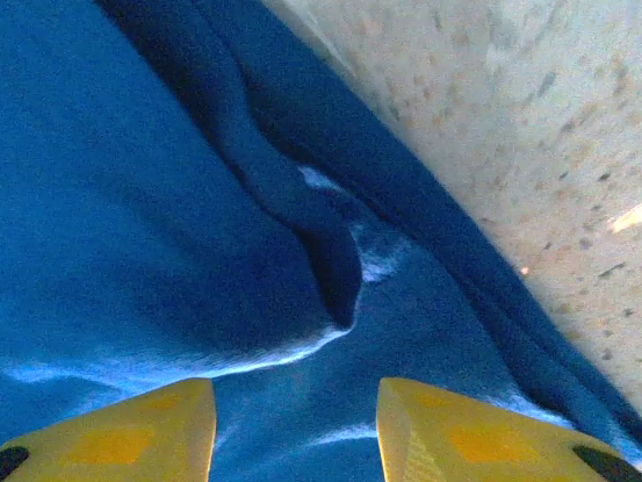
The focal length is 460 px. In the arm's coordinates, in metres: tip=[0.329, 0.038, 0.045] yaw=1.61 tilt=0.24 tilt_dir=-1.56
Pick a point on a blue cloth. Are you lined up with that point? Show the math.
Blue cloth: pixel (159, 198)
Going straight down, the gripper lands at: (318, 325)
Gap right in the image ≈ -0.041 m
Gap up in the image ≈ 0.031 m
Image right, in the arm's axes = (cos(yaw), sin(yaw)) = (cos(1.61), sin(1.61)) = (-0.039, 0.999)
Image up, in the arm's axes = (-sin(yaw), cos(yaw)) = (-0.999, -0.039)
Move = gap right · image right + gap up · image up = -0.041 · (-0.039, 0.999) + 0.031 · (-0.999, -0.039) = (-0.029, -0.042) m
Goal = tip + move = (0.329, 0.038) + (-0.029, -0.042) = (0.300, -0.004) m
Length of the move = √((-0.029)² + (-0.042)²) = 0.051 m
Lined up (within 0.02 m)? 0.051 ≥ 0.02, so no
